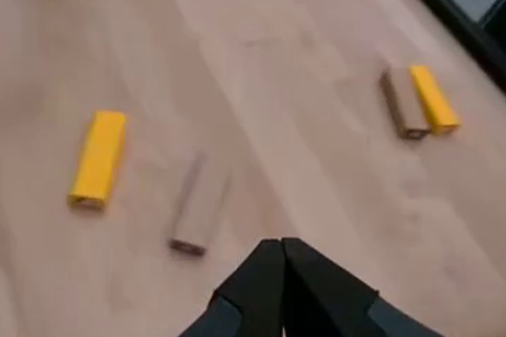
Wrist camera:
| the yellow block at pixel (102,152) grasp width | 25 mm. |
| the yellow block at pixel (102,152) distance to camera | 319 mm. |
